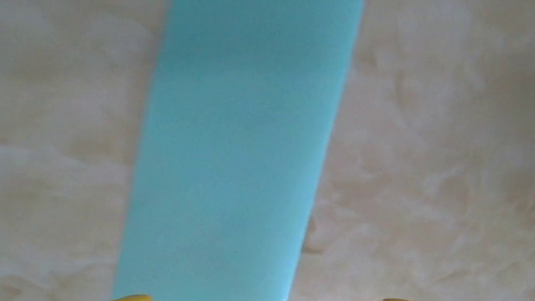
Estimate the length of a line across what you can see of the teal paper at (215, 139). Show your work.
Physical span: about 9.8 cm
Edges: (144, 123), (322, 164)
Span in the image = sqrt((322 - 144)^2 + (164 - 123)^2) = 183 px
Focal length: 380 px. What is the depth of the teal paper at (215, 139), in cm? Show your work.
Distance from the camera = focal length * physical span / span in the image = 380 * 9.8 / 183 = 20.3 cm
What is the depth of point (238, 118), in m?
0.20
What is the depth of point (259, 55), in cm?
19.8
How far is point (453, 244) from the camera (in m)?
0.23
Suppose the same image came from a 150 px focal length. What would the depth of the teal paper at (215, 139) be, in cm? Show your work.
Distance from the camera = focal length * physical span / span in the image = 150 * 9.8 / 183 = 8.0 cm
